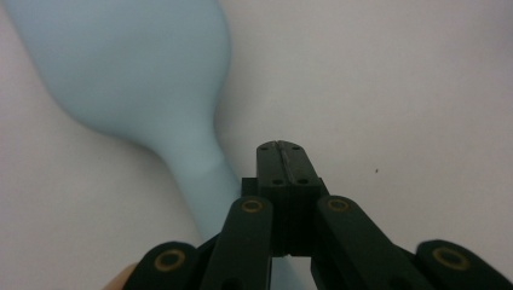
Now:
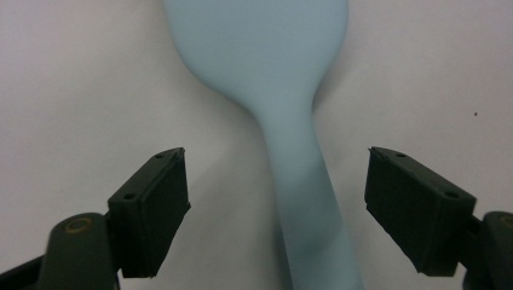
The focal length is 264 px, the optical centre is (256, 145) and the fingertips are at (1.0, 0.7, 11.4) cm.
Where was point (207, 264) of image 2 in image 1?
out of view
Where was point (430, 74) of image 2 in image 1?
[335, 127]
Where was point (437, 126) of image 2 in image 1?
[340, 180]
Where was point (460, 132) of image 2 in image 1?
[362, 188]
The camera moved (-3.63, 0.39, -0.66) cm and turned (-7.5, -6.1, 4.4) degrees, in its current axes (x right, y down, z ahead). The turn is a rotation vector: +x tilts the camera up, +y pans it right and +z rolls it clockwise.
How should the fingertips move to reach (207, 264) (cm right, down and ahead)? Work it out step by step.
Same point in image 1: out of view, so can't triangulate
Depth ≈ 13.4 cm
Right of the camera = (x - centre x) × depth / focal length = (207 - 256) × 13.4 / 264 = -2.5 cm
Down from the camera = (y - centre y) × depth / focal length = (264 - 145) × 13.4 / 264 = 6.0 cm
Offset = (right, down, depth) - fingertips = (-2.5, 6.0, 13.4) - (1.0, 0.7, 11.4) = (-3.5, 5.3, 2.0) cm
Would closing now pinch that exact spot? no
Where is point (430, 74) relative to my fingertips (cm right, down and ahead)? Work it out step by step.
Same point in image 1: (335, 127)
Lens distortion: small
With the camera's turn undone = (335, 127) rotated by (7.5, 6.1, -4.4) degrees = (366, 83)
Shift in x = 366 - 430 = -64 px
Pixels from centre = 366 - 256 = 110 px
Depth = (focal length × move right - pixels from centre × move ahead) / shift = (264 × (-3.63) - 110 × (-0.66)) / (-64) = (-958.32 - (-72.6)) / (-64) = -885.72 / (-64) = 13.8 cm
Right of the camera = (x - centre x) × depth / focal length = (430 - 256) × 13.8 / 264 = 9.1 cm
Down from the camera = (y - centre y) × depth / focal length = (74 - 145) × 13.8 / 264 = -3.7 cm
Offset = (right, down, depth) - fingertips = (9.1, -3.7, 13.8) - (1.0, 0.7, 11.4) = (8.1, -4.4, 2.4) cm
Would closing now pinch that exact spot? no
